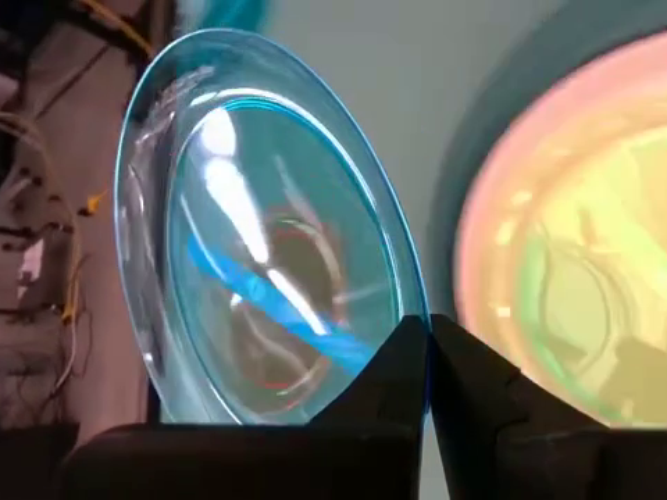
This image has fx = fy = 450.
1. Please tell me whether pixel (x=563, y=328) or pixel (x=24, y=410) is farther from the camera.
Pixel (x=24, y=410)
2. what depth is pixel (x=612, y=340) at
0.171 m
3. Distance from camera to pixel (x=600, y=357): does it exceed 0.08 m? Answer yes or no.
Yes
